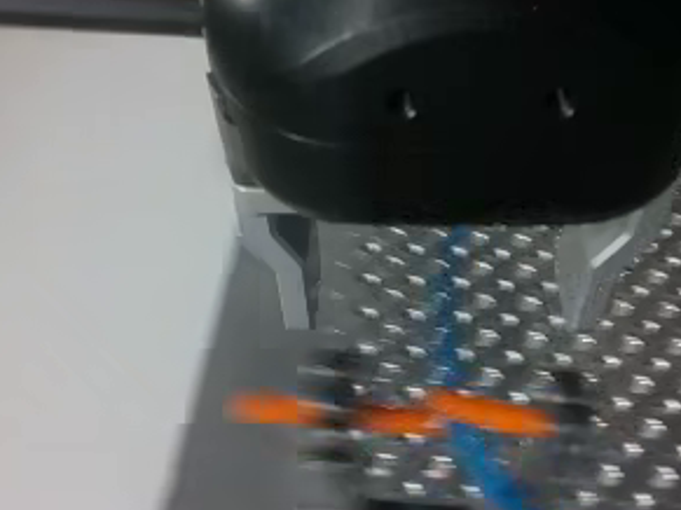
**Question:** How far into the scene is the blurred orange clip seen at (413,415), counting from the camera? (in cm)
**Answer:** 26.4

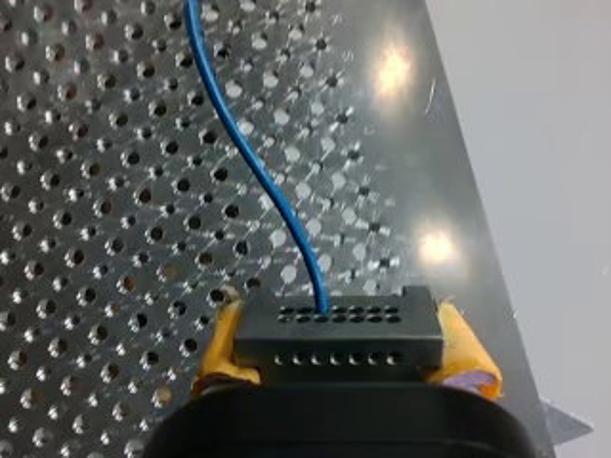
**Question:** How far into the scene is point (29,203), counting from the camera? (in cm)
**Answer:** 29.4

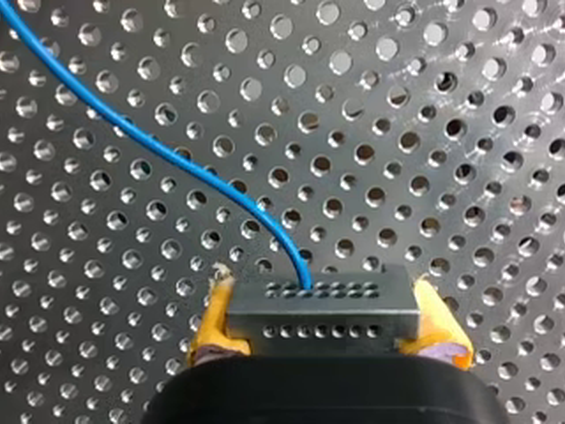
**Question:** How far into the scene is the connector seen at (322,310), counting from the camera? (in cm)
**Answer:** 10.8

